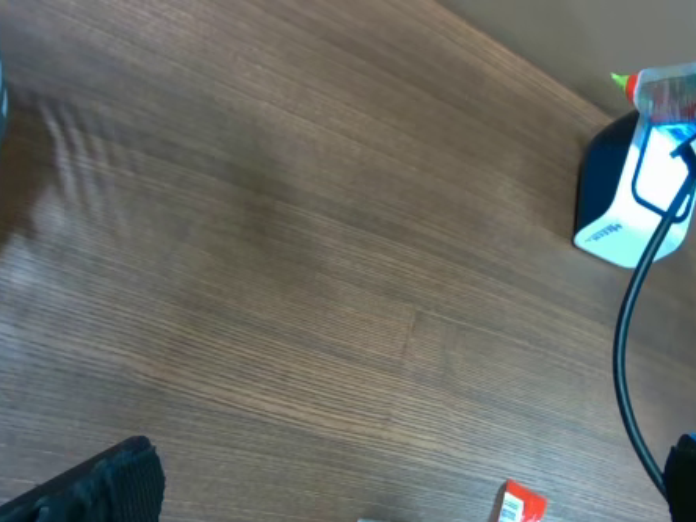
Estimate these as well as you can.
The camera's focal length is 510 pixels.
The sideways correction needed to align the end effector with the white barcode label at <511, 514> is 7 centimeters to the right.
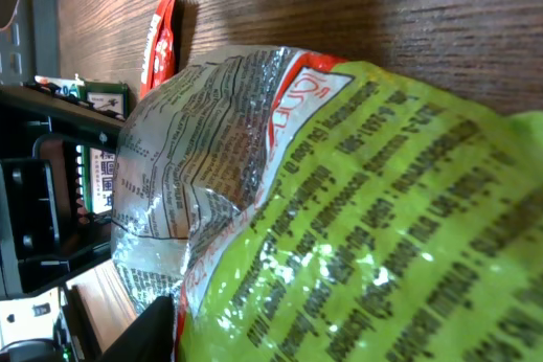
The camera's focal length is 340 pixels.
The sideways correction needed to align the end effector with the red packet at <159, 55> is 3 centimeters to the left.
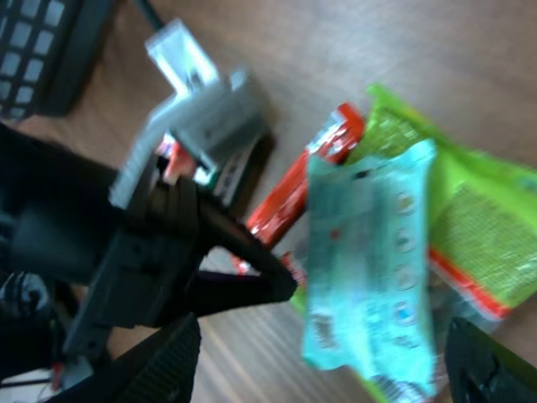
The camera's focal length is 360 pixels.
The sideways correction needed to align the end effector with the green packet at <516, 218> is 10 centimeters to the right.
